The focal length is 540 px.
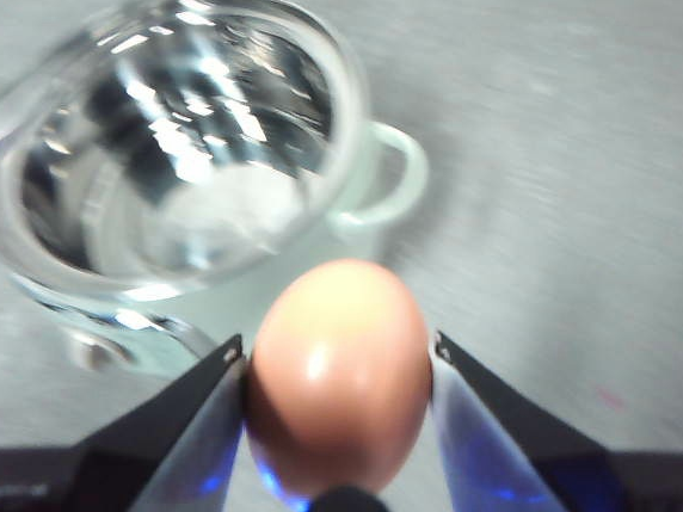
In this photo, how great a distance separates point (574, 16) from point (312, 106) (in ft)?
0.99

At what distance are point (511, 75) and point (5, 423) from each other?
19.46 inches

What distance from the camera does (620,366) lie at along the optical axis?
35.0cm

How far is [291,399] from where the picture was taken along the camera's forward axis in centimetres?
10.8

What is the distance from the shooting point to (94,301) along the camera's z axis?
27.1 cm

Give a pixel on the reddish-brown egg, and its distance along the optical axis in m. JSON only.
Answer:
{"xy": [339, 375], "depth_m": 0.106}

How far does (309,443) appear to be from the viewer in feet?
0.35

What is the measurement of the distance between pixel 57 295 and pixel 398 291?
0.716ft

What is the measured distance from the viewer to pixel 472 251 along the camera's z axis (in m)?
0.41

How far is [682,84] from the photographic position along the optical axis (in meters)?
0.46

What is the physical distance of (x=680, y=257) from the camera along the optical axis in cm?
38.2

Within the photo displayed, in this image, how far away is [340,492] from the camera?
7.3 centimetres

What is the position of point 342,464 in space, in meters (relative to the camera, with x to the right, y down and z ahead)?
(0.000, 0.041, 0.106)

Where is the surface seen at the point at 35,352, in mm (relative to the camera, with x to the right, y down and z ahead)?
(-232, 73, 409)

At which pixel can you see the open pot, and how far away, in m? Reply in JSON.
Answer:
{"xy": [198, 162], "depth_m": 0.442}

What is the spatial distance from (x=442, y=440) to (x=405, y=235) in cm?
31.0

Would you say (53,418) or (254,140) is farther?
(254,140)

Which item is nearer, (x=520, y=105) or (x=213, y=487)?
(x=213, y=487)

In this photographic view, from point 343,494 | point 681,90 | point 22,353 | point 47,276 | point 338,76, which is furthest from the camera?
point 681,90
